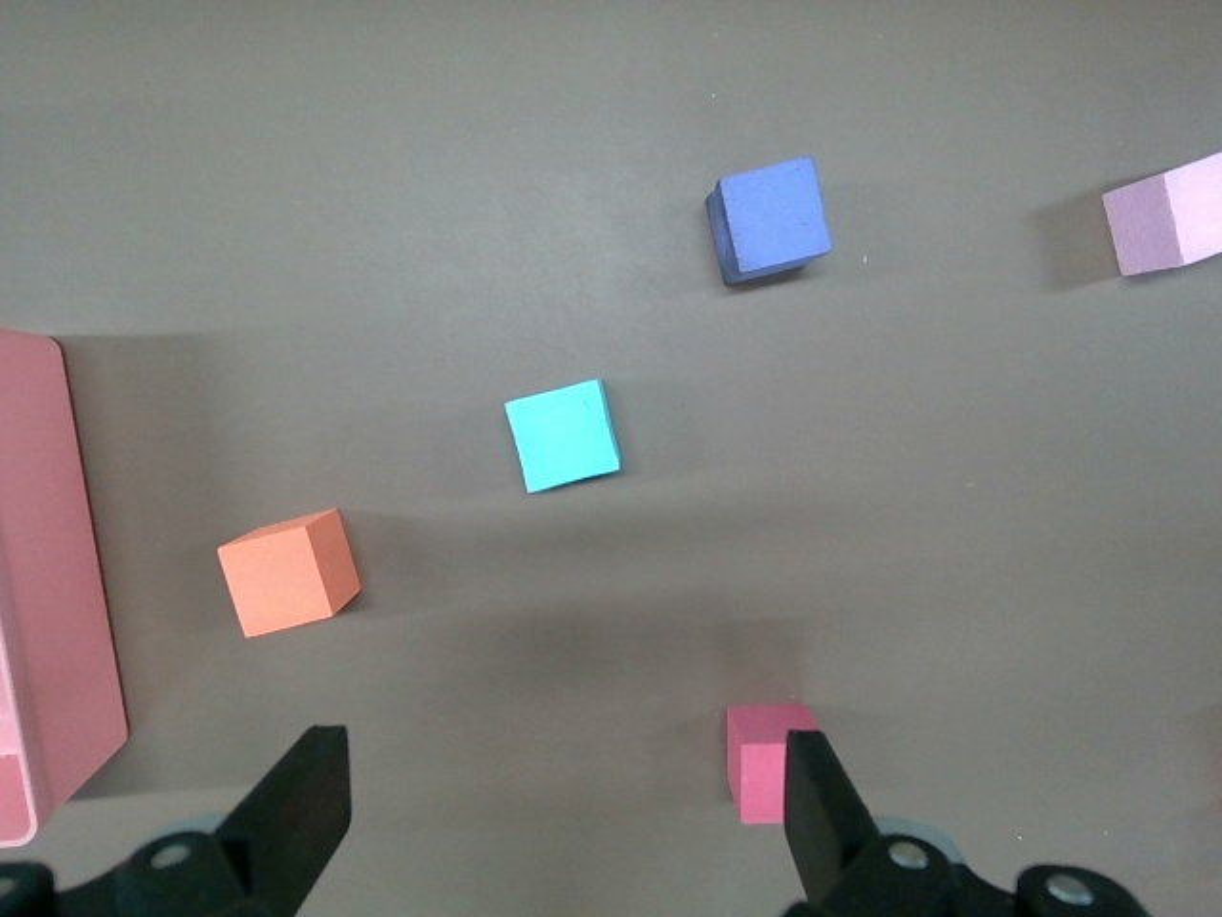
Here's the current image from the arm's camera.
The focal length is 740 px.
> Would rotating the camera to the left push the pink tray at (62, 702) further from the centre of view?
no
> If a tape measure were stretched from the orange cube at (291, 572) to the pink cube at (757, 730), which way would it unroll in the image, right or left?
right
> From the camera, which is not to the left of the other, the free blue block at (766, 211) or the orange cube at (291, 572)?
the free blue block
